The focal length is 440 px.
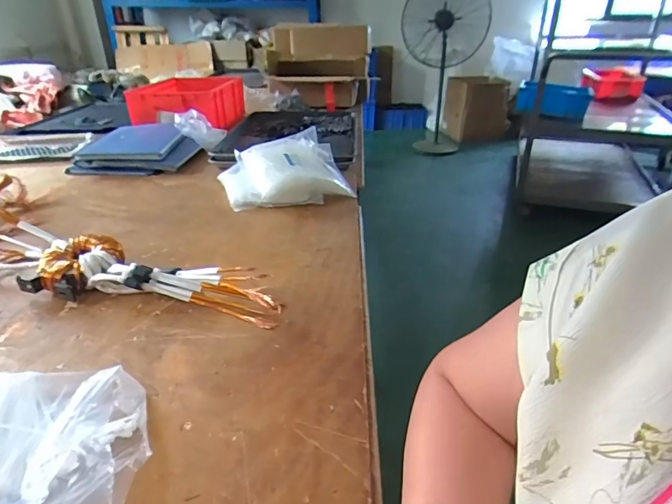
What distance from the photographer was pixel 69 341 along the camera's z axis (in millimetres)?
571

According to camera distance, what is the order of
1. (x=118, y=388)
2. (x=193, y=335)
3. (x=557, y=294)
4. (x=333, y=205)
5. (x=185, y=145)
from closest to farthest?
(x=557, y=294), (x=118, y=388), (x=193, y=335), (x=333, y=205), (x=185, y=145)

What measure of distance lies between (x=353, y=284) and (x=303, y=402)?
9.41 inches

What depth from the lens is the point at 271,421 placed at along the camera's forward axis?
45.9cm

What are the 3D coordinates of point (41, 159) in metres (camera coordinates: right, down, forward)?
(-0.826, -0.259, 1.233)

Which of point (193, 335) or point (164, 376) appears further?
point (193, 335)

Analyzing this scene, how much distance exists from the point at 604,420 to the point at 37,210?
1060 millimetres

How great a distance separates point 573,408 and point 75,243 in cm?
73.5

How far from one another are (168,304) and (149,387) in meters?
0.166

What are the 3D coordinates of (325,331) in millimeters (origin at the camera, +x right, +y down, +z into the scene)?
(-14, 107, 590)

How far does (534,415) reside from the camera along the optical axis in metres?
0.234

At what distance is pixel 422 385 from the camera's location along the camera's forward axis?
380 millimetres

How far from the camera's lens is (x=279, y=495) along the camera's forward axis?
1.282ft

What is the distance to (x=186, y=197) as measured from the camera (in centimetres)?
99.9

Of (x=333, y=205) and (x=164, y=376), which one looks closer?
(x=164, y=376)

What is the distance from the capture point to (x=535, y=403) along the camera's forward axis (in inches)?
9.26

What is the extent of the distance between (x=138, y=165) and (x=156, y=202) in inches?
8.52

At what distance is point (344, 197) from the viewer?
3.323 ft

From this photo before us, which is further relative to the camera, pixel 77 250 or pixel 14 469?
pixel 77 250

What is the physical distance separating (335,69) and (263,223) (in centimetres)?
169.2

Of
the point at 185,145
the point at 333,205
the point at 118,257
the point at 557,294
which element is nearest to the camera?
the point at 557,294

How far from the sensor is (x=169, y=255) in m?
0.766

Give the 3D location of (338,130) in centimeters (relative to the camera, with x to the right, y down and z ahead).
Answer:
(1.0, -42.3, 153.6)
